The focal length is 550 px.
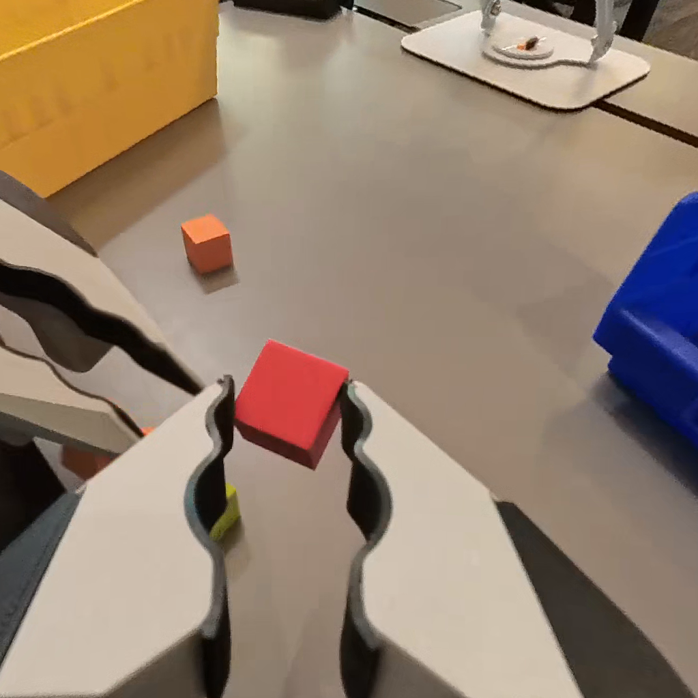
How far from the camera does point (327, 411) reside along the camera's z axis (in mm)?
145

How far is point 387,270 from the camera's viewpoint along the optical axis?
40.2cm

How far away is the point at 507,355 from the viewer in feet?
1.152

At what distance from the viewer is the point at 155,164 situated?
1.591ft

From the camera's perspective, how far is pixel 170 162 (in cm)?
48.9

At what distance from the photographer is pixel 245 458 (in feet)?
0.922

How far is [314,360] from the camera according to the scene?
152 millimetres

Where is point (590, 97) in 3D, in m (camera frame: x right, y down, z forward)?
(0.222, -0.229, 0.601)

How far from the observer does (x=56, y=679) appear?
0.056 meters

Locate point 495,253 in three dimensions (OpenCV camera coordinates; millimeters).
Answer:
(100, -62, 425)

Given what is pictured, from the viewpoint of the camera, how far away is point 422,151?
523mm
